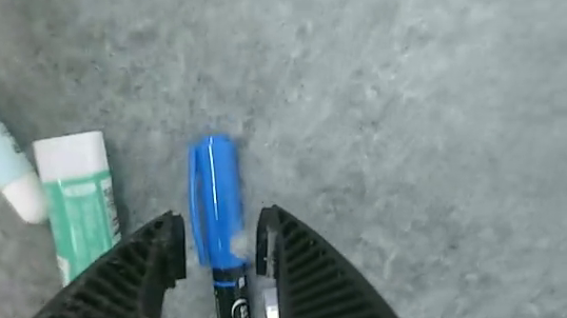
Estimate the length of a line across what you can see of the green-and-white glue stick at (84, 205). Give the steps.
True size ≈ 1.8 cm
Opposite edges: (48, 213), (112, 199)
Size in pixels = √((112 - 48)² + (213 - 199)²) = 66 px
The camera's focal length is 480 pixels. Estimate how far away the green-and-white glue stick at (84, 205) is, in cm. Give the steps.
Distance = focal length · true size / size in pixels = 480 · 1.8 / 66 = 13.1 cm
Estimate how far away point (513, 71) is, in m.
0.149
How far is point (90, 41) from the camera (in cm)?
14.9
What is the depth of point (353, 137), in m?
0.151
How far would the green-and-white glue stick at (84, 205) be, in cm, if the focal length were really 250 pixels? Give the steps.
Distance = focal length · true size / size in pixels = 250 · 1.8 / 66 = 6.8 cm
